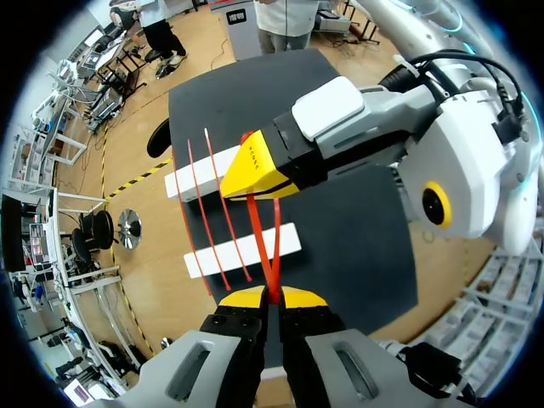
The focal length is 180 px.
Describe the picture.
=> A fisheye view shows two robot grippers with yellow tips handling a red strand above a dark table, where more red strands lie across two white bars, with a cluttered workspace and people in the background.
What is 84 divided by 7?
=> It's 12.
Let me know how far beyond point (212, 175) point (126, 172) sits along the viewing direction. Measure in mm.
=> Around 916 mm deeper.
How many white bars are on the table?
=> There are two white bars on the table.
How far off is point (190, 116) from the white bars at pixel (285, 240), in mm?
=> 541 mm
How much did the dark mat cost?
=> The photo can't show what the dark mat cost.
